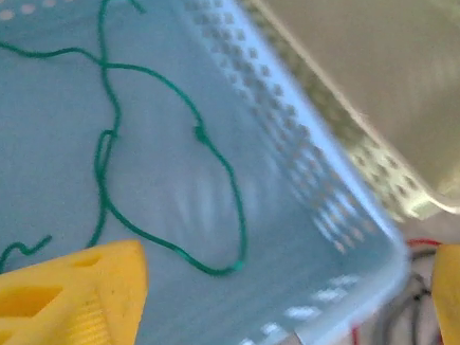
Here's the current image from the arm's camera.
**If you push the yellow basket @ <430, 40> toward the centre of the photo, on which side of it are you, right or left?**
right

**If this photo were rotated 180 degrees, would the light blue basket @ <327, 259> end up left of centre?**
yes

